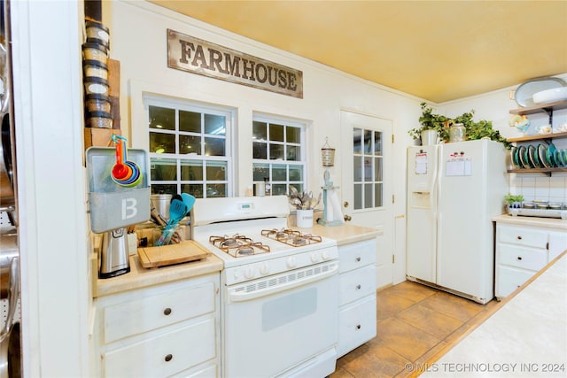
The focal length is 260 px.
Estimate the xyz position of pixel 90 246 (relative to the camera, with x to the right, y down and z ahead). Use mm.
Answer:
(-763, 228, 1038)

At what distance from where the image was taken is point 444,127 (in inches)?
125

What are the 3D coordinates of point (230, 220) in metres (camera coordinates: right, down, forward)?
(-0.37, 0.22, 1.85)

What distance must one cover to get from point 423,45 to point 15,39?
8.11 feet

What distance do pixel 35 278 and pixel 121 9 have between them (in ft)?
5.33

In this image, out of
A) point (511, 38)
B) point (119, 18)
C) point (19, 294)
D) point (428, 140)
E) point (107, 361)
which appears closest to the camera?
point (19, 294)

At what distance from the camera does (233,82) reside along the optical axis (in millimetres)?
1987

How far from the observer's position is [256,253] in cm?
142

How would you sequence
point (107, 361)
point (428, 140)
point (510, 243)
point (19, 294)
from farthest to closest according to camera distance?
1. point (428, 140)
2. point (510, 243)
3. point (107, 361)
4. point (19, 294)

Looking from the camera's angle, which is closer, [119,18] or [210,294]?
[210,294]

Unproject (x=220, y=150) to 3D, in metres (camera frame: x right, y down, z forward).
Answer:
(-0.50, -0.30, 2.06)

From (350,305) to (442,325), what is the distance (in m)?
1.14

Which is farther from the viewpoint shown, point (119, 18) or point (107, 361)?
point (119, 18)

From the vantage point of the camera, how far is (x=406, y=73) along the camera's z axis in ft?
8.77

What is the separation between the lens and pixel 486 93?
324cm

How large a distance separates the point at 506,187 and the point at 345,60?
242cm

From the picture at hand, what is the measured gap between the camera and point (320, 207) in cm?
250

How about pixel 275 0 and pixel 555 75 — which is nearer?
pixel 275 0

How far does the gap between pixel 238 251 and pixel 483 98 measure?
11.9ft

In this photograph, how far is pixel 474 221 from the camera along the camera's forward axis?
2.72 metres

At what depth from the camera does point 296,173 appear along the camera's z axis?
2475mm

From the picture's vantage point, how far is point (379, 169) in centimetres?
307

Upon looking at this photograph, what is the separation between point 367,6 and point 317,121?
99 centimetres
